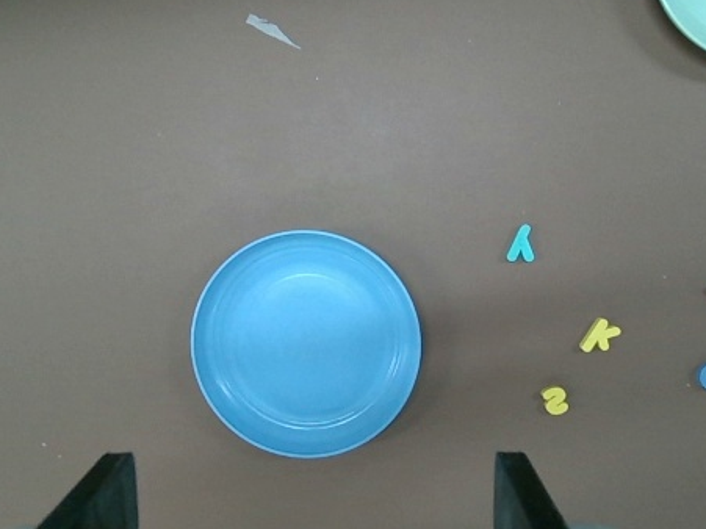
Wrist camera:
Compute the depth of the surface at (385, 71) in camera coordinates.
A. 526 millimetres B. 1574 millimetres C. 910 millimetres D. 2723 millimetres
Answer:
A.
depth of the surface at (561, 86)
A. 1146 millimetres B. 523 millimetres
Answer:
B.
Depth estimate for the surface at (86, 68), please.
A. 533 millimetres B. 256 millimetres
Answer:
A.
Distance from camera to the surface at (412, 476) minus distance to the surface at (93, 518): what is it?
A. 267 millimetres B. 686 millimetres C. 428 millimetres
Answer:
C.
